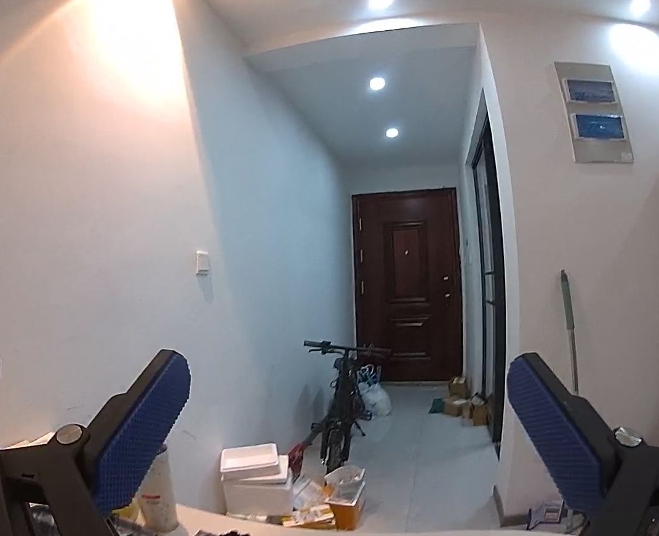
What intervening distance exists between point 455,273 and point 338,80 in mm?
2545

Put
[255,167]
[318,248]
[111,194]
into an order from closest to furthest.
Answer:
[111,194] < [255,167] < [318,248]

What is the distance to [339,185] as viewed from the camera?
3819 mm

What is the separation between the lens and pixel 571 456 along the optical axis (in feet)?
0.212

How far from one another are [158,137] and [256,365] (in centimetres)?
121.9

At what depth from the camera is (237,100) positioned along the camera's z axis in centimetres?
173.8

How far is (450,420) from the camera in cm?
284.1

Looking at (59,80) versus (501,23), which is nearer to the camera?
(59,80)

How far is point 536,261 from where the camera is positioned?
134.3 centimetres

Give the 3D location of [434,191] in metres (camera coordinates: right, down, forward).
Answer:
(1.171, -0.852, 4.071)

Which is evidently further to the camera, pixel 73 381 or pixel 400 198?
pixel 400 198

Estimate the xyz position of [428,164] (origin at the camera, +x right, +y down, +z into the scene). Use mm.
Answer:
(1098, -1138, 3994)

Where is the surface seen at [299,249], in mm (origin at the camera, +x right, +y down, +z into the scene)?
(-208, -129, 2610)

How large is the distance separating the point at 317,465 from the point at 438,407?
1.442 m

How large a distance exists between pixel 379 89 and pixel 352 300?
2.429 metres

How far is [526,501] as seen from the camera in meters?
1.267

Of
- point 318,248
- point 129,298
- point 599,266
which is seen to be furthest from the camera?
point 318,248

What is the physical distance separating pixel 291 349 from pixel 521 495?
1618mm

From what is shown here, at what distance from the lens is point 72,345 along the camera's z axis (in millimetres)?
828

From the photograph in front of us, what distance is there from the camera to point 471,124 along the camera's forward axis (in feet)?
7.770

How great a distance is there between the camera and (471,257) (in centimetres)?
340.6

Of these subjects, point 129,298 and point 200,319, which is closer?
point 129,298

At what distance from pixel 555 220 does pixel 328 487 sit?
5.140ft
